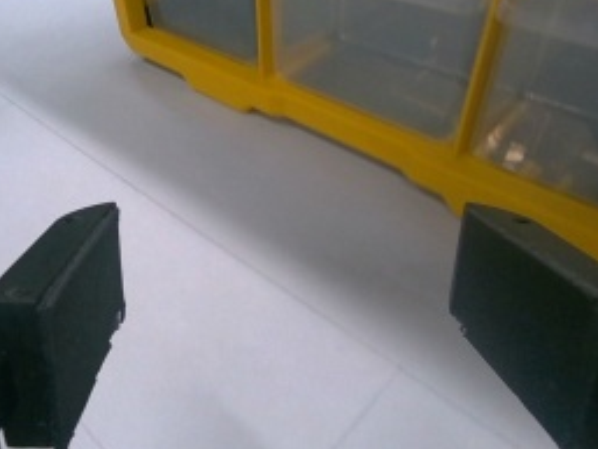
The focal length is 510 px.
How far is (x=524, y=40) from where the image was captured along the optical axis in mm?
196

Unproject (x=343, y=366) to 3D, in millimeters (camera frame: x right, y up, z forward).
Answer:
(16, -53, 195)

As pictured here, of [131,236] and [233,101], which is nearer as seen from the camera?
[131,236]

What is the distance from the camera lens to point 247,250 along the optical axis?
23.6cm

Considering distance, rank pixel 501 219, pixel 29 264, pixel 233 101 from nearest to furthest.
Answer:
pixel 29 264 → pixel 501 219 → pixel 233 101

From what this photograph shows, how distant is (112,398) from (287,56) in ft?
0.647

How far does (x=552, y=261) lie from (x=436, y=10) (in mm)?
159

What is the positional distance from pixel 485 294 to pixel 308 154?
19.7 cm

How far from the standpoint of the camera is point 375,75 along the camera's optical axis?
0.825ft

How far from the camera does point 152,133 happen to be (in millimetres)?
302

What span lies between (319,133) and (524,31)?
12.8 cm

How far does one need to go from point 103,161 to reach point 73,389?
0.760 feet

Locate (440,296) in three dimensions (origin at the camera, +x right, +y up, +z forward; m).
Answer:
(0.058, -0.030, 0.218)

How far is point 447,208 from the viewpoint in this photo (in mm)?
255

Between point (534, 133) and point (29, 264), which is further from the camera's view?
point (534, 133)

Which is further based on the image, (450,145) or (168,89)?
(168,89)

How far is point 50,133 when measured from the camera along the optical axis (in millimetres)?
302

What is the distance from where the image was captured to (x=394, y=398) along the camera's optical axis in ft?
0.612

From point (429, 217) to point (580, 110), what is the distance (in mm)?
77

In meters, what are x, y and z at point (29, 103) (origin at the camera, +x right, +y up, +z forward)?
(-0.186, 0.083, 0.327)

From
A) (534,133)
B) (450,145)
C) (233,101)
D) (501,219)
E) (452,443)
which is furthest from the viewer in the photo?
(233,101)

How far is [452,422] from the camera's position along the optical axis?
18.1 cm

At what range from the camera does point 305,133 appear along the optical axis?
29.9cm
